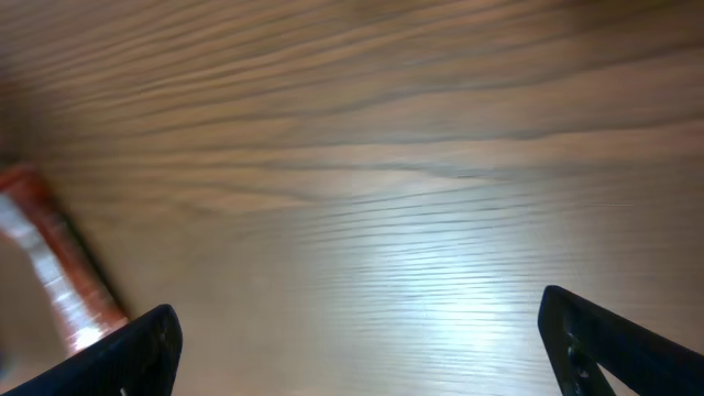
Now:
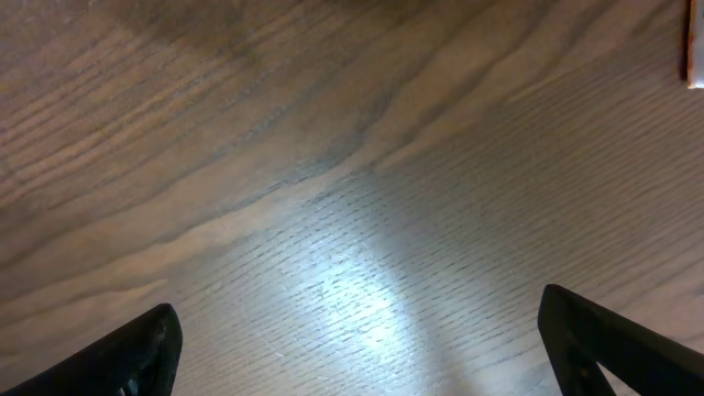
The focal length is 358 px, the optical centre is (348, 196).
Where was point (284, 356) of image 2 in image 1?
hidden
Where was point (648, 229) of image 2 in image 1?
out of view
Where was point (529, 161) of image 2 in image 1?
out of view
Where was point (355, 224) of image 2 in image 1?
out of view
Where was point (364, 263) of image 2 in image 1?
out of view
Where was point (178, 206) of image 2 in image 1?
[553, 102]
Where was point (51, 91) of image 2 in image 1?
out of view
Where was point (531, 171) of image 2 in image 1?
out of view
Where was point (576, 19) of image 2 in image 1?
out of view
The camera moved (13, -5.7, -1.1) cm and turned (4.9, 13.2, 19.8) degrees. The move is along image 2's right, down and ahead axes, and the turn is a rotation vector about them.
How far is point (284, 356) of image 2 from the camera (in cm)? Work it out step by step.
In image 1: hidden, so can't triangulate
Depth ≈ 23.1 cm
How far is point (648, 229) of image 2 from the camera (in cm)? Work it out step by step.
In image 1: out of view, so can't triangulate
Depth ≈ 21.6 cm
